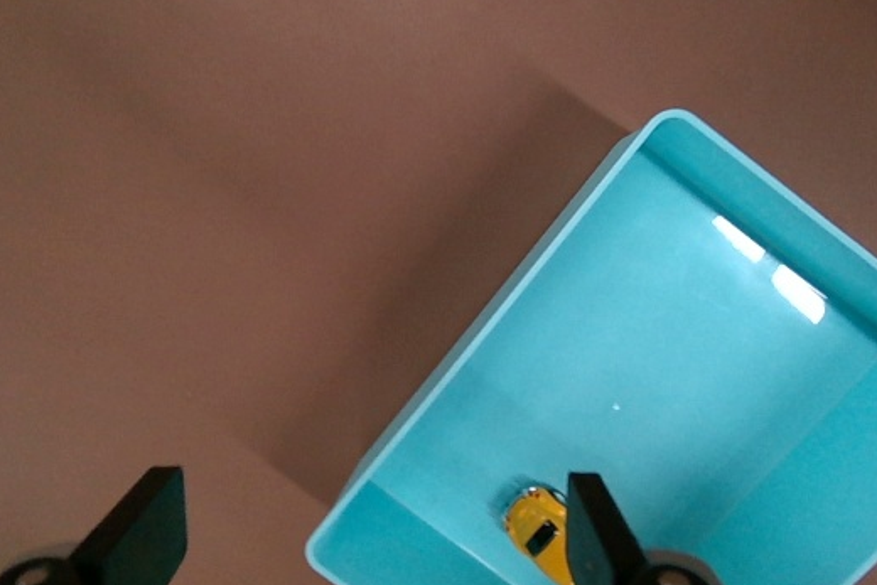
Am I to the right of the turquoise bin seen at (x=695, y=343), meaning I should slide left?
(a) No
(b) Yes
a
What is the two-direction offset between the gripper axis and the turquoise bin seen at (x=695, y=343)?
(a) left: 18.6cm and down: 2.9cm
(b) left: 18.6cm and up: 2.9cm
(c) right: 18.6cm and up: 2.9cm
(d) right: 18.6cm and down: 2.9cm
d
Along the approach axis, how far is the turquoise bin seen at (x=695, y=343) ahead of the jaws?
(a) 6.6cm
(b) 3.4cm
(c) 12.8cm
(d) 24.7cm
d
